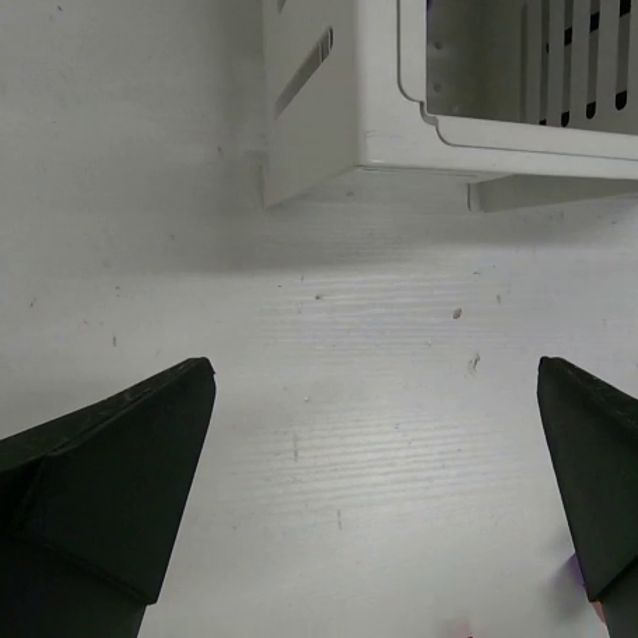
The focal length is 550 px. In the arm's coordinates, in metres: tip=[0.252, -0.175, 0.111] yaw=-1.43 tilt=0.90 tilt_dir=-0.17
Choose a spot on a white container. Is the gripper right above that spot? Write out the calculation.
White container: pixel (536, 84)
Where the gripper would land: (298, 336)
Error right in the image ≈ 0.076 m
Error up in the image ≈ 0.096 m
Image right, in the arm's axes = (cos(yaw), sin(yaw)) = (cos(-1.43), sin(-1.43)) = (0.140, -0.990)
Image up, in the arm's axes = (-sin(yaw), cos(yaw)) = (0.990, 0.140)
Move = error right * image right + error up * image up = 0.076 * (0.140, -0.990) + 0.096 * (0.990, 0.140) = (0.106, -0.062) m
New position = tip + move = (0.252, -0.175) + (0.106, -0.062) = (0.358, -0.237) m
Distance to move = sqrt(0.106^2 + (-0.062)^2) = 0.123 m
Lined up (within 0.02 m)? 0.123 >= 0.02, so no
